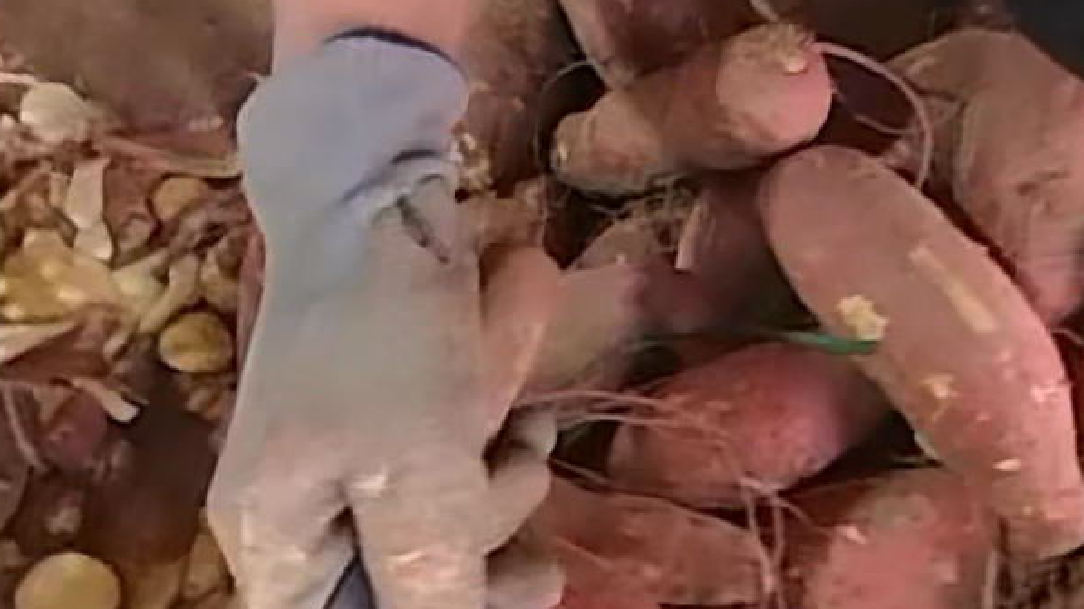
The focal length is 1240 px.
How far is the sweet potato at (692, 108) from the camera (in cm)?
49.2
